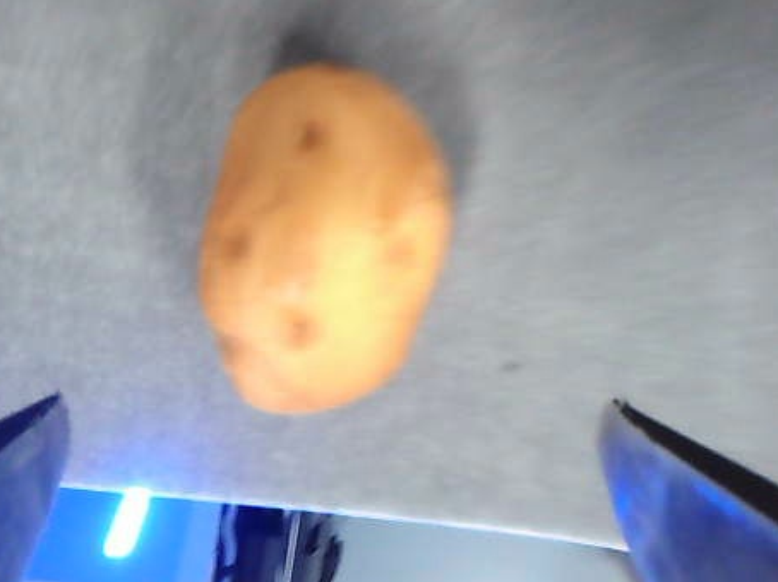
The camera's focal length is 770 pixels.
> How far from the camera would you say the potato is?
roughly 0.19 m
